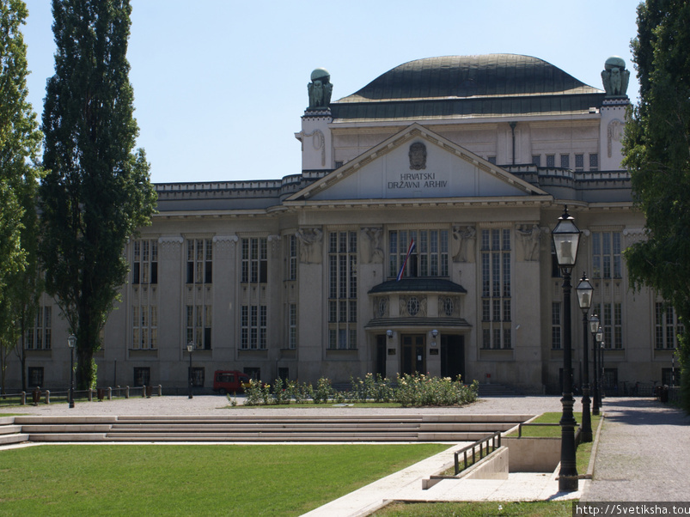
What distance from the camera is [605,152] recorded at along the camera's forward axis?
61.4m

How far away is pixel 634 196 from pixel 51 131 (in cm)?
3073

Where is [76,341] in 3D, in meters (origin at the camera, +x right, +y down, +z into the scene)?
(-14.46, 4.46, 49.53)

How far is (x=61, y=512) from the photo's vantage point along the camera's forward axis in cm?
1656

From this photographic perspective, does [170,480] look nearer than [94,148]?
Yes

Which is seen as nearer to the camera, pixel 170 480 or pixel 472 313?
pixel 170 480

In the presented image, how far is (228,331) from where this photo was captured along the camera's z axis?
2388 inches

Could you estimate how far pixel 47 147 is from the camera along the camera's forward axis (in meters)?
50.4

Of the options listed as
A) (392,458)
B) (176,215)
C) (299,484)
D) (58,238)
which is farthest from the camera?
(176,215)

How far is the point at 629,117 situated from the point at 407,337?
18923 millimetres

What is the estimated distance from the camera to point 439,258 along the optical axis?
184 ft

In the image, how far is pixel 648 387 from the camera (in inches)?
2164

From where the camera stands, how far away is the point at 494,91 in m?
65.5

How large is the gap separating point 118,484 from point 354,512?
7.29 metres

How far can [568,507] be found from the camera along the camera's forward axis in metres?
13.8

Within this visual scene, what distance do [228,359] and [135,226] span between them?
12495 millimetres

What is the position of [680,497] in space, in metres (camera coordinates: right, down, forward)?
(5.30, 3.77, 14.43)

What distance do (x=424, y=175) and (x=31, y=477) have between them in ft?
125

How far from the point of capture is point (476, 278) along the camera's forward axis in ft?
182

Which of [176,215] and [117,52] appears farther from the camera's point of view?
[176,215]

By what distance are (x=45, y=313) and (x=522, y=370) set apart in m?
32.2

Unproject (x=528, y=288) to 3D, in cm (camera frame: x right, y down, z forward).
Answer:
(1093, 177, 5476)

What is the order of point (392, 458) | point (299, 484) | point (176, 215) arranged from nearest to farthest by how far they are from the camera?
point (299, 484)
point (392, 458)
point (176, 215)
